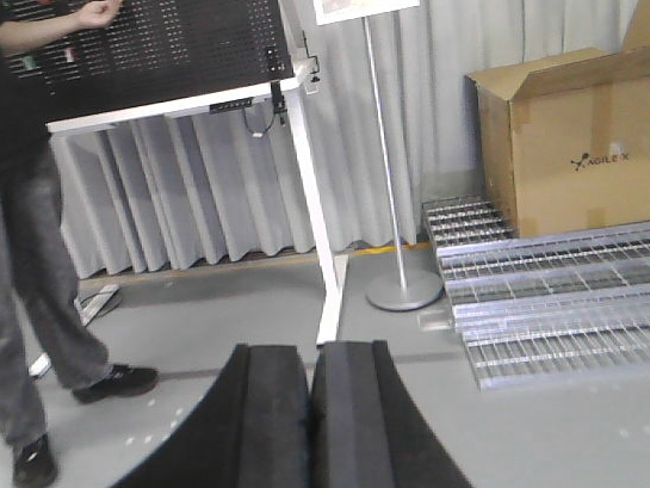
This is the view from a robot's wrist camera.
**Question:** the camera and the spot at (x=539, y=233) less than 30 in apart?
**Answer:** no

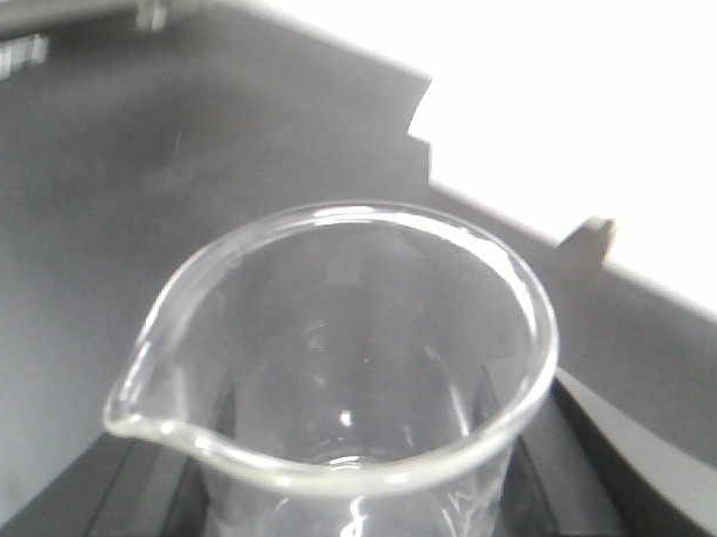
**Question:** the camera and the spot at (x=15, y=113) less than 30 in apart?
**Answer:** yes

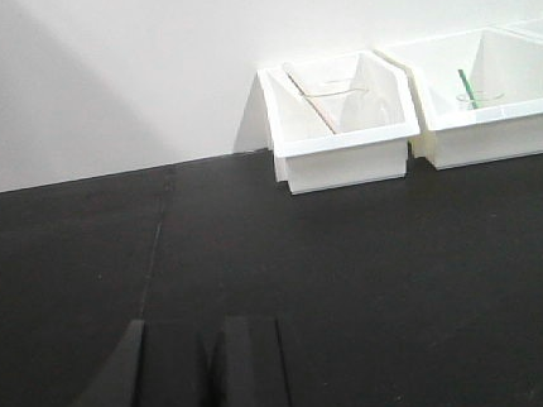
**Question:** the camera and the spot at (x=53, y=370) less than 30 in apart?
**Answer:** yes

